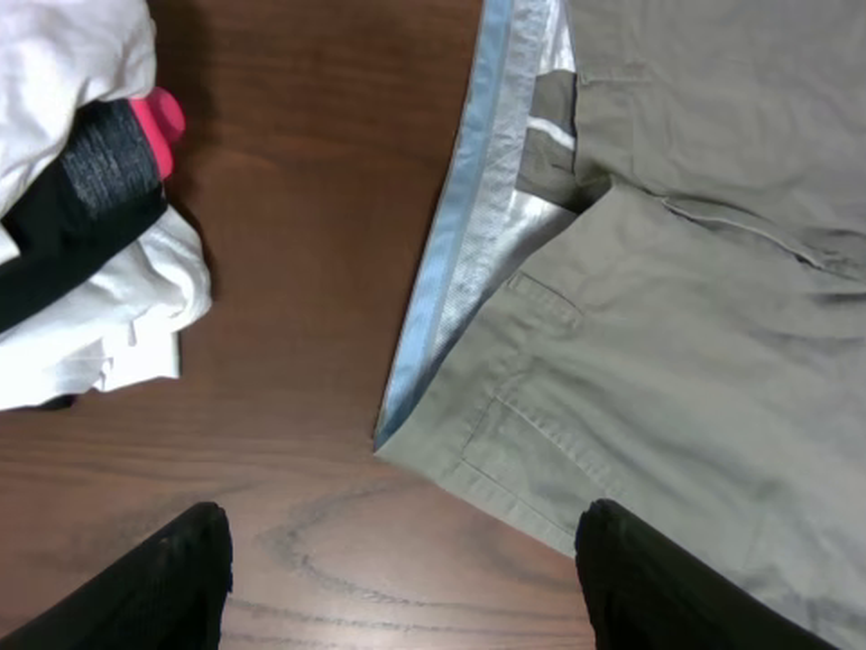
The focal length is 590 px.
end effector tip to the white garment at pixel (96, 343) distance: 0.252m.
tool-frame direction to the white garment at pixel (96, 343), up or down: Down.
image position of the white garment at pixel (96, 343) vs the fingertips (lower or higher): Higher.
